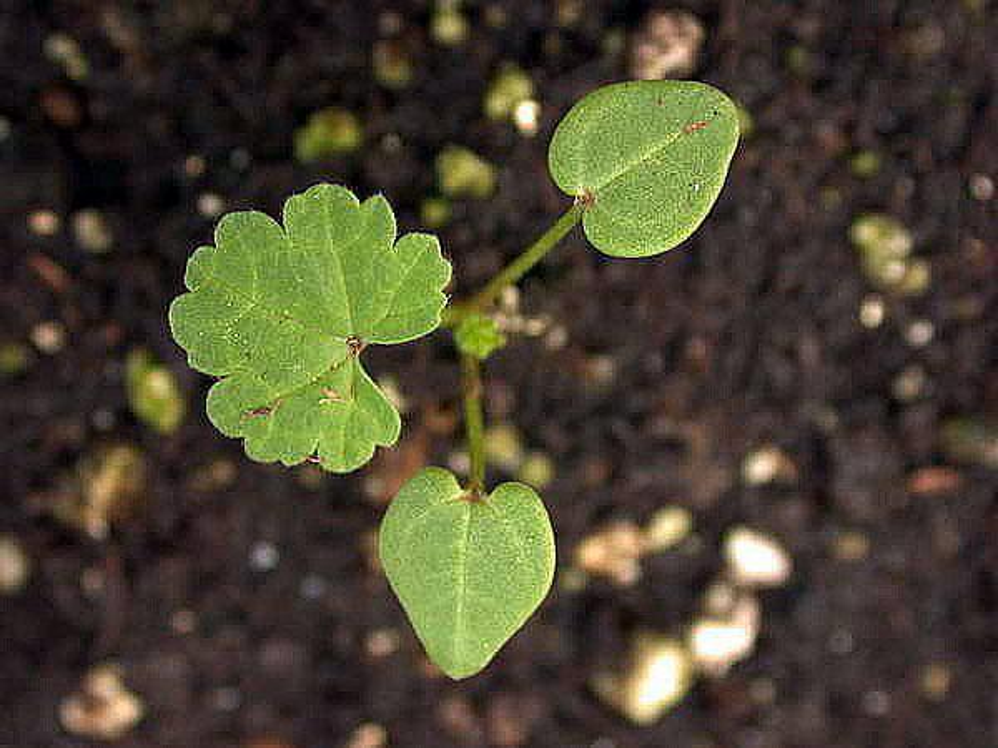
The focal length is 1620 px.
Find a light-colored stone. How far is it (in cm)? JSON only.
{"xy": [647, 679], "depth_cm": 10.5}
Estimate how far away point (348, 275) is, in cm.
7.9
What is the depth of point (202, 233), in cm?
9.6
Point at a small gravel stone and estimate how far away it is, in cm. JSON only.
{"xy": [755, 559], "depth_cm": 10.5}
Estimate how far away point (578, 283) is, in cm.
9.7
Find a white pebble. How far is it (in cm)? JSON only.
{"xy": [726, 637], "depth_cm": 10.6}
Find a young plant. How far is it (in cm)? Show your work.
Pixel: (395, 296)
Edges: (325, 466), (664, 82)
Span in the image = √((664 - 325)² + (466 - 82)²) = 512 px
Real span ≈ 2.5 cm
Depth = focal length × real span / span in the image = 1620 × 2.5 / 512 = 7.9 cm
